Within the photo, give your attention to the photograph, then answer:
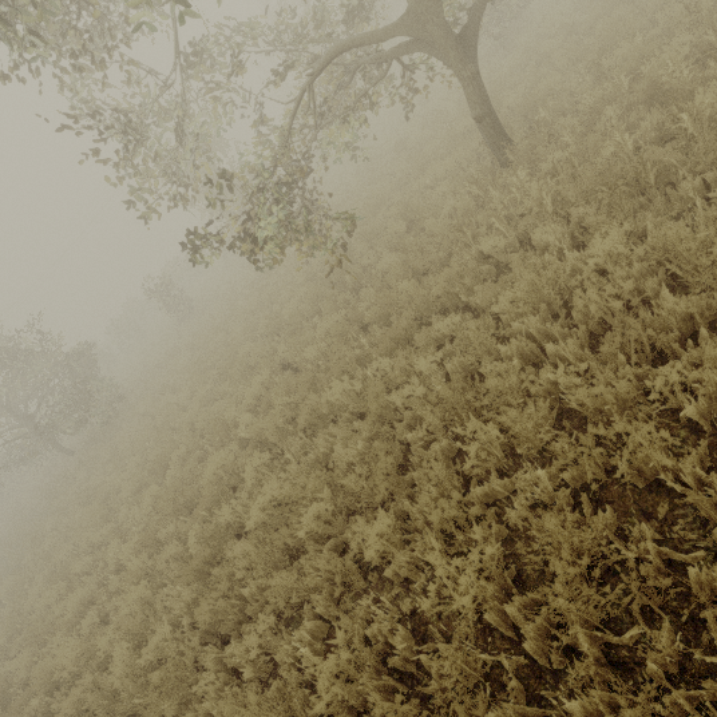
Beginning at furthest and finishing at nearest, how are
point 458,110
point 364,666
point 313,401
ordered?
point 458,110
point 313,401
point 364,666

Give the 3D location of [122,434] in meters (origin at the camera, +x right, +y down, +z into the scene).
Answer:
(-8.66, 2.71, 15.50)

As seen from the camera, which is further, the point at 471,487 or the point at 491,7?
the point at 491,7

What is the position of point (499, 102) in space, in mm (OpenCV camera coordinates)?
(3425, -6279, 10216)

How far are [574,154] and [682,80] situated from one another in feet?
4.88

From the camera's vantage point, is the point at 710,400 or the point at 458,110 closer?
the point at 710,400

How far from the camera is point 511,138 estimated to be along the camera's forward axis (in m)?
8.25

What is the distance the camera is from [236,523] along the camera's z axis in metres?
7.10

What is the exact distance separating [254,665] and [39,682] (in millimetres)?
5167

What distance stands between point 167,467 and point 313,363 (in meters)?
5.07

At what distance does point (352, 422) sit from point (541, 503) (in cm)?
338

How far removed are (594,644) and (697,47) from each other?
28.3 feet

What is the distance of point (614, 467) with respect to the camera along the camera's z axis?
3904 mm

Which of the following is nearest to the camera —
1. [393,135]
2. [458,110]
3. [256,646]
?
[256,646]

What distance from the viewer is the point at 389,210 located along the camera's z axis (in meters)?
11.4

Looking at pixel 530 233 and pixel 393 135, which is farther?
pixel 393 135

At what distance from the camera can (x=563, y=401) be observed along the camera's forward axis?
4.51 metres

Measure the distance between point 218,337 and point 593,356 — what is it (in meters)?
12.8

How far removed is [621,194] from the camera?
5.25 metres

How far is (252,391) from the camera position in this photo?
925 cm

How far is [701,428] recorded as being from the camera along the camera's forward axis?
364 centimetres

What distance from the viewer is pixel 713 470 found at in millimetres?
3414

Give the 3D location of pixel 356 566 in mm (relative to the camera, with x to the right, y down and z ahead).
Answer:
(-34, 2161, 4635)
